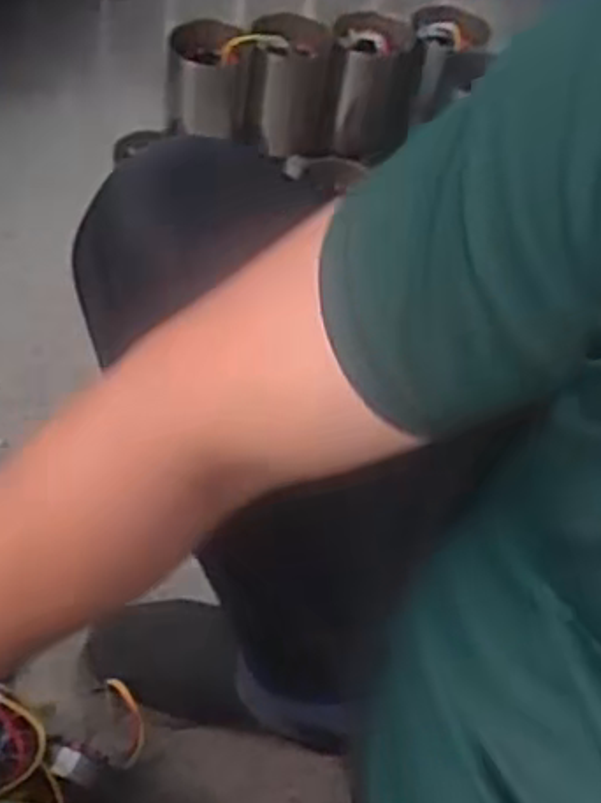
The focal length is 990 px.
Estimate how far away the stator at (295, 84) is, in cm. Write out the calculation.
Opposite edges: (292, 12), (285, 157)
Real size ≈ 16.9 cm
Size in the image = √((292 - 285)² + (157 - 12)²) = 145 px
Distance from the camera = focal length · real size / size in the image = 990 · 16.9 / 145 = 115.4 cm
